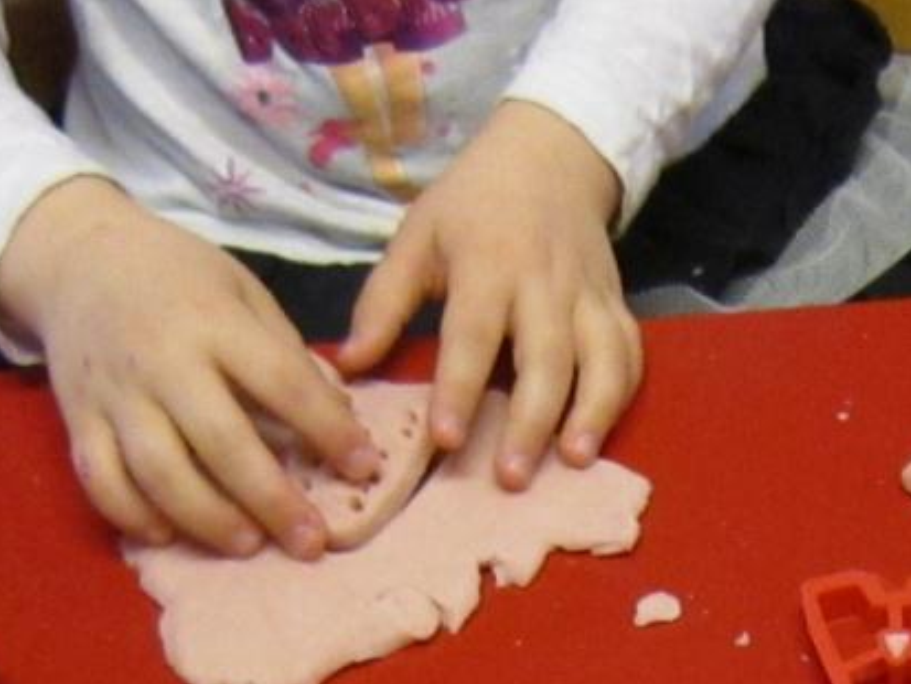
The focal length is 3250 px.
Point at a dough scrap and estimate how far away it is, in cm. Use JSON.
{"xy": [389, 576], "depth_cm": 93.9}
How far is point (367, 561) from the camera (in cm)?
94.5
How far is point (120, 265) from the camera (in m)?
0.98
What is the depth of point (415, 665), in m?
0.93
